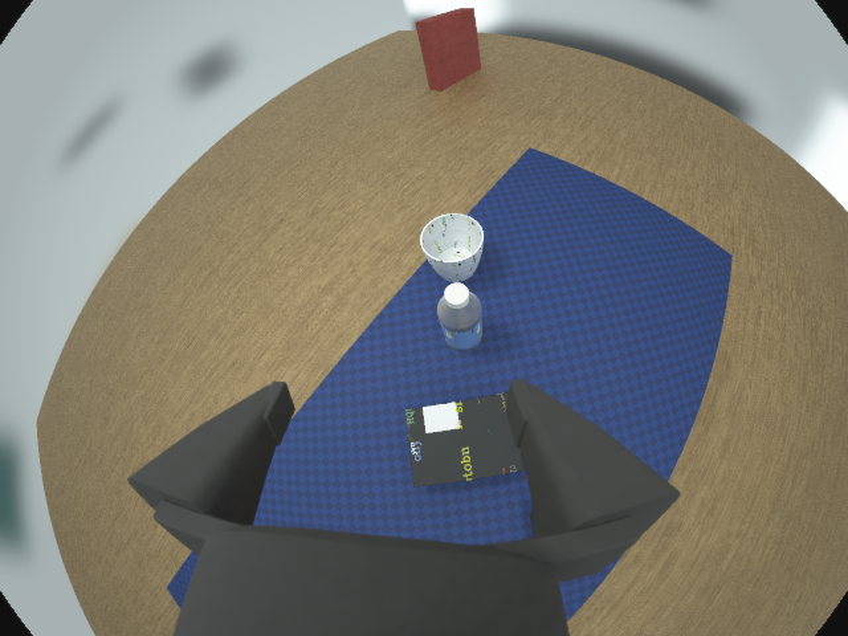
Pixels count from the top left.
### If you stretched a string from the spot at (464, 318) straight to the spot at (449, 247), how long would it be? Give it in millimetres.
218 mm

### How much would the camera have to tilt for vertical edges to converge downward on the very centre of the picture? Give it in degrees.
27°

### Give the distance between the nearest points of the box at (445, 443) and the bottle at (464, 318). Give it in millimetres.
82 mm

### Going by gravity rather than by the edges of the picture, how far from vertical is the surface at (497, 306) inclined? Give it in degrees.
90°

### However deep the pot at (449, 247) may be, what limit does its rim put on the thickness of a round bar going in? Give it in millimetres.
97 mm

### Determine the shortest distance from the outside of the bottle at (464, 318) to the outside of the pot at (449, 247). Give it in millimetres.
56 mm

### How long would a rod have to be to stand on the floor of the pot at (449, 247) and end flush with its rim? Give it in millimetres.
76 mm

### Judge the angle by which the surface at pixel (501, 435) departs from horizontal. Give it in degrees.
0°

